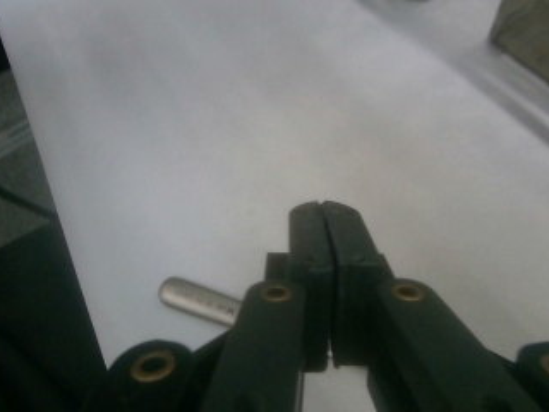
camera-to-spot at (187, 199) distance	19.0 centimeters
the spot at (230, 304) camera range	16.0 centimeters
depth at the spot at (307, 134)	19.3 centimeters
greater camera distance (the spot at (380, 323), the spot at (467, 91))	the spot at (467, 91)
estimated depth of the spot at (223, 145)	20.1 centimeters
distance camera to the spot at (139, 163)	20.7 centimeters
